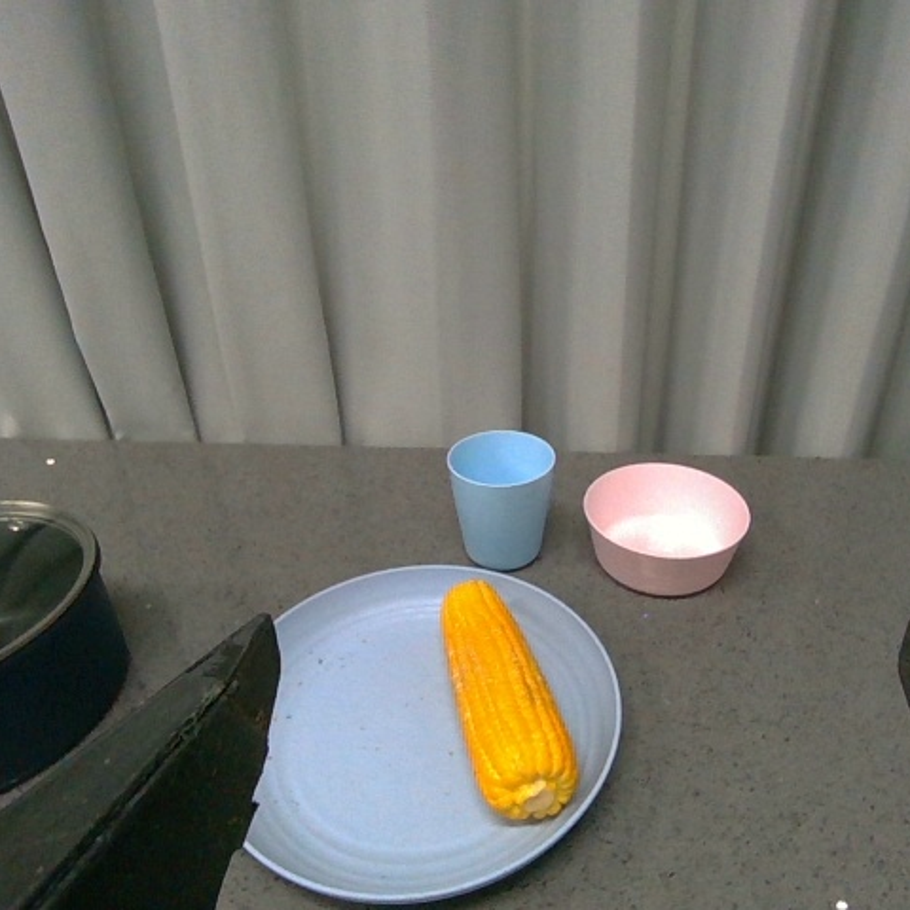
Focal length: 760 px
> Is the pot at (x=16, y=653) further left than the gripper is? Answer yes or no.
yes
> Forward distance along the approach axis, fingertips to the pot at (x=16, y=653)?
20.2 centimeters
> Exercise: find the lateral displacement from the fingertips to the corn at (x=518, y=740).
0.6 centimeters to the left
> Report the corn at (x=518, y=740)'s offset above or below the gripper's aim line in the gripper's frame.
23.2 centimeters down
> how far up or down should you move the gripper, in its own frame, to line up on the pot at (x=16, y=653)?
20.1 centimeters down
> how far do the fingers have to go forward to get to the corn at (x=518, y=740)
17.6 centimeters
